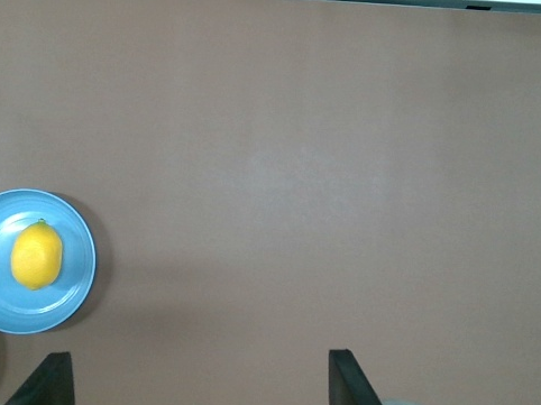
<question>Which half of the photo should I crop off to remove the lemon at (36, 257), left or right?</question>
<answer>left</answer>
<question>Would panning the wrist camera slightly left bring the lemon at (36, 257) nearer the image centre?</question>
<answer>yes</answer>
